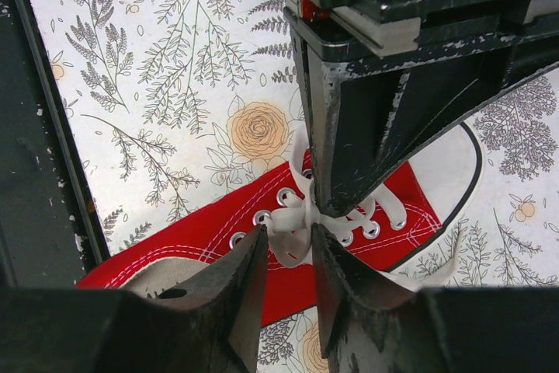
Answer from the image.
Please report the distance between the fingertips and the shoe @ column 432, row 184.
87 millimetres
